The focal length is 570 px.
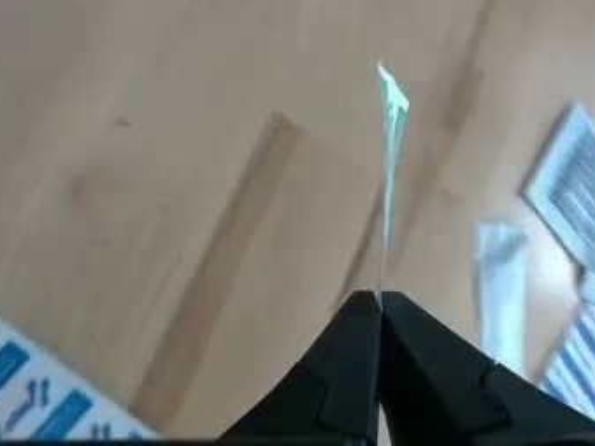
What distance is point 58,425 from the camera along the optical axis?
0.431ft

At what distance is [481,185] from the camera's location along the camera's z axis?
0.203m

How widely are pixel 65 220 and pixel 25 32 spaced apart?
0.044 meters

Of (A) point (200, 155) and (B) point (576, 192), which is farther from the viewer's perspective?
(B) point (576, 192)

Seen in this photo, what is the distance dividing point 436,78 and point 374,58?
0.087ft

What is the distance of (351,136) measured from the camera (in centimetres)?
17.7

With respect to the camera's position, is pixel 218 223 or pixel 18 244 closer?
pixel 18 244

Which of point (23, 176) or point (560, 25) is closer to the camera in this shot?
point (23, 176)

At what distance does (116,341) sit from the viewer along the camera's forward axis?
13.9 centimetres

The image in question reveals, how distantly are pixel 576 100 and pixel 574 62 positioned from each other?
0.056 ft

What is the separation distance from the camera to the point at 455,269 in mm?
194

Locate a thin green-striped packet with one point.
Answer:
(388, 158)

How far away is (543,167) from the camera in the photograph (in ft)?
0.722

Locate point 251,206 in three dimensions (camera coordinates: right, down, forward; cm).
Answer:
(-1.2, -0.5, 15.9)

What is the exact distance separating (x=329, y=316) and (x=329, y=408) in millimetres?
106

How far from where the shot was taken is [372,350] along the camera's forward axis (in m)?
0.079

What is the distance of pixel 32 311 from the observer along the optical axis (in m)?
0.131

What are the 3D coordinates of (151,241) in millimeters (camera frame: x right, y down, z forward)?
(-36, 5, 145)
